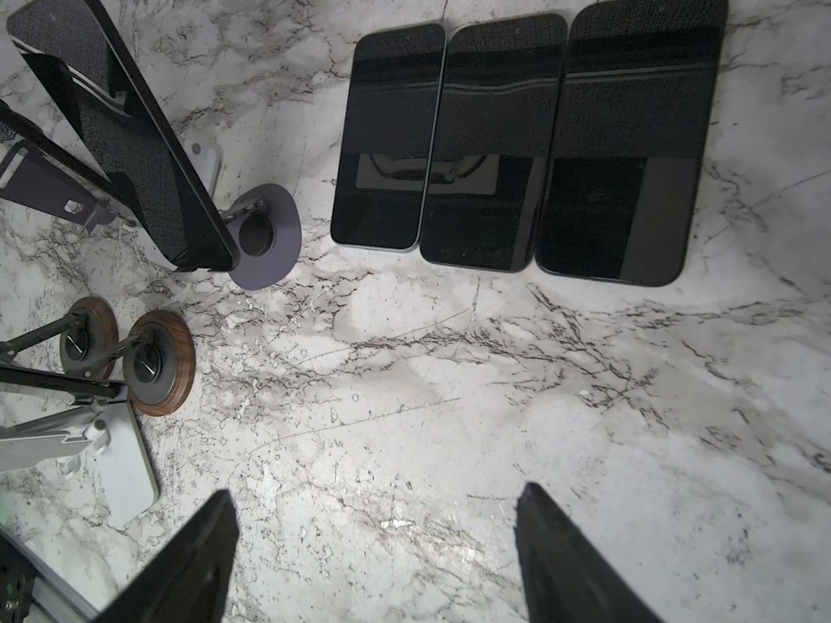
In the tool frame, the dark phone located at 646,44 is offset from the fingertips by 16 cm right, 11 cm up and 18 cm forward.
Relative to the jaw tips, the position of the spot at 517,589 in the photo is lower.
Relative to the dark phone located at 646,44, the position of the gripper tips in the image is lower.
